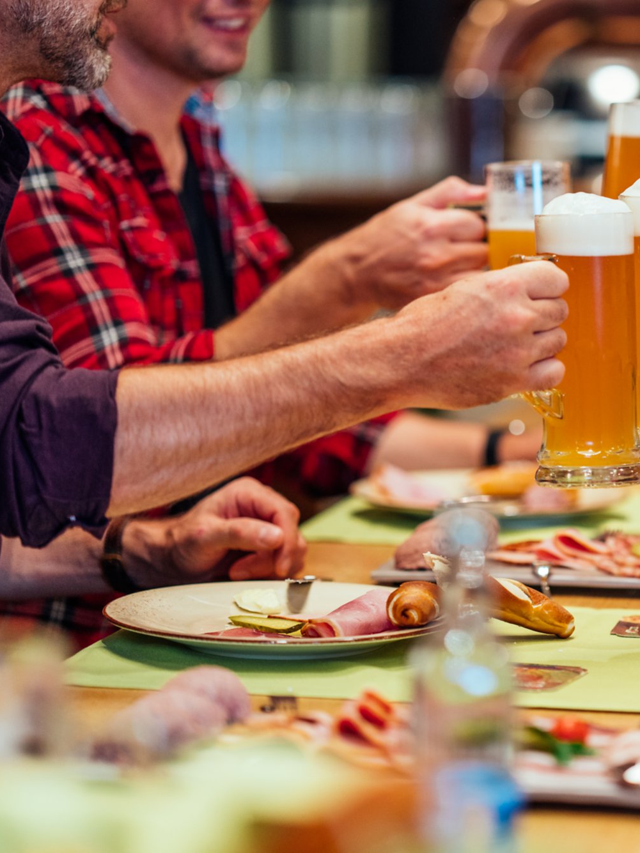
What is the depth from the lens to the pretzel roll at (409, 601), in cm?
221.0
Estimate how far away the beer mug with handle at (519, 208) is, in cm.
253.1
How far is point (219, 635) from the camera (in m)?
2.253
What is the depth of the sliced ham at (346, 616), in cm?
220.4
